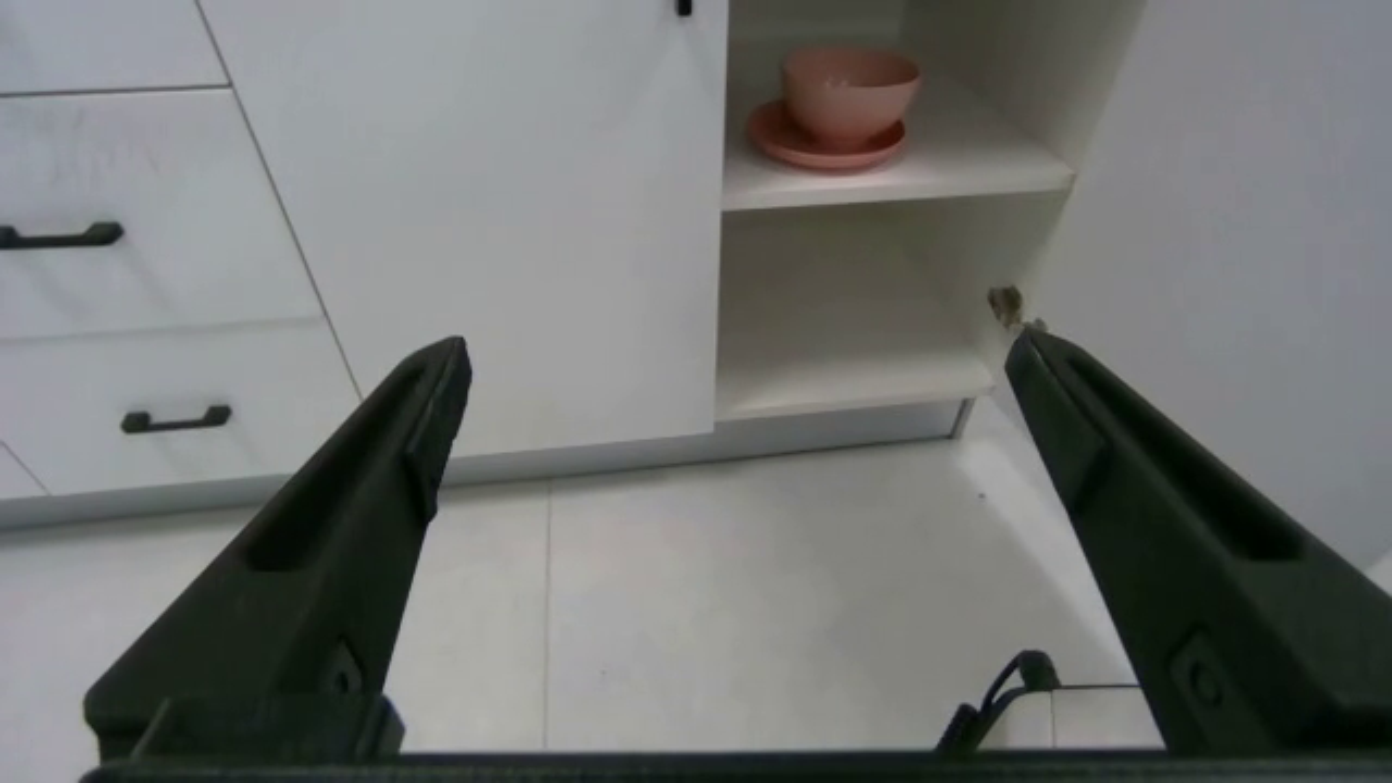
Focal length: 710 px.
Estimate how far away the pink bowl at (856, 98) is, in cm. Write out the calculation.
True size ≈ 12.4 cm
Endpoints: (786, 98), (912, 98)
Size in the image = 912 − 786 = 126 px
Depth = focal length × true size ÷ size in the image = 710 × 12.4 ÷ 126 = 69.9 cm
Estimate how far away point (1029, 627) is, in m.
0.786
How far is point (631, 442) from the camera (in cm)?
88.0
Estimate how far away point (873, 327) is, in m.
0.959
